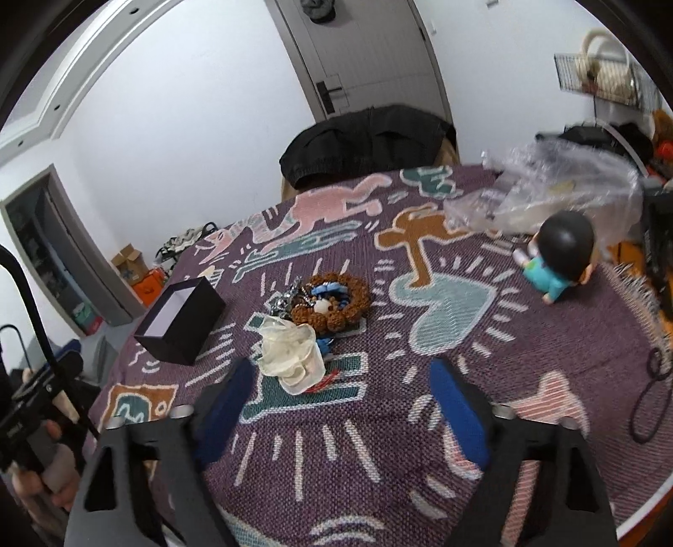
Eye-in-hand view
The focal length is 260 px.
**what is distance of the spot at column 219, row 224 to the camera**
Approximately 189.6 cm.

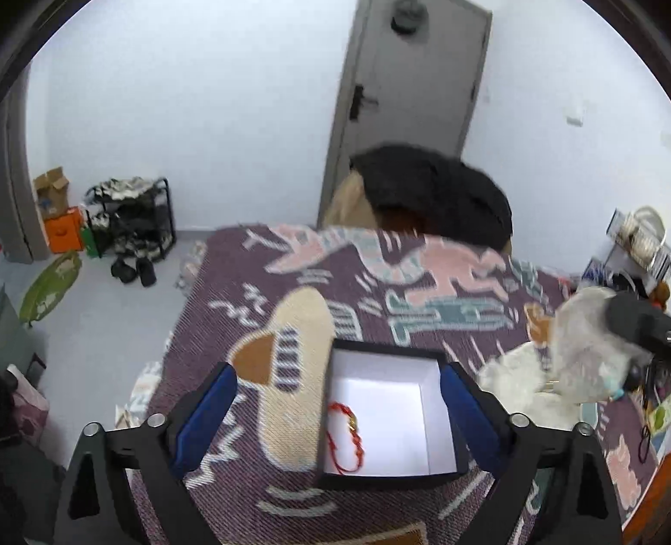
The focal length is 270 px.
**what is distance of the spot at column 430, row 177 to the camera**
Approximately 62.4 cm.

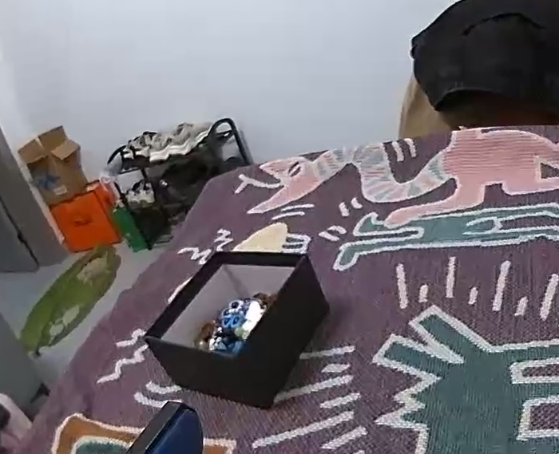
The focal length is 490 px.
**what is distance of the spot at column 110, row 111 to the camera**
Approximately 236.0 cm.

